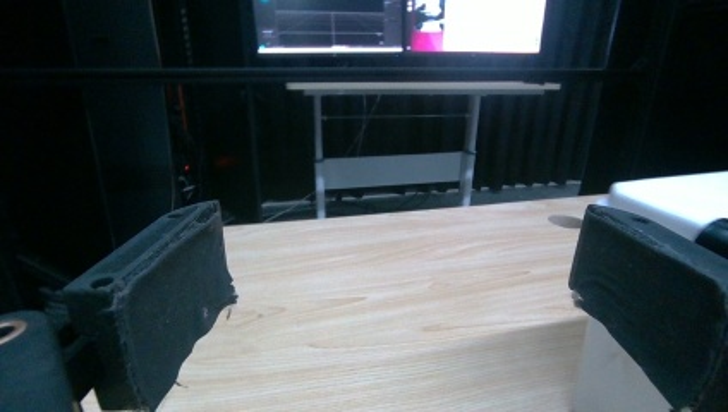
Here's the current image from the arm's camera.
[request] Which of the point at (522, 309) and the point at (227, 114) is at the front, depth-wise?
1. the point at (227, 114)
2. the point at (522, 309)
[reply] 2
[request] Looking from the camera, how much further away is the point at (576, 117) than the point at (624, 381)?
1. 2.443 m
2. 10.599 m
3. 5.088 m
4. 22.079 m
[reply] 1
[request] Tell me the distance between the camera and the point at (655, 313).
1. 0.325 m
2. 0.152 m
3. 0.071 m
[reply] 3
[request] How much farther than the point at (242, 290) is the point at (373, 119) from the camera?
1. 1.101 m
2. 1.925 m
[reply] 2
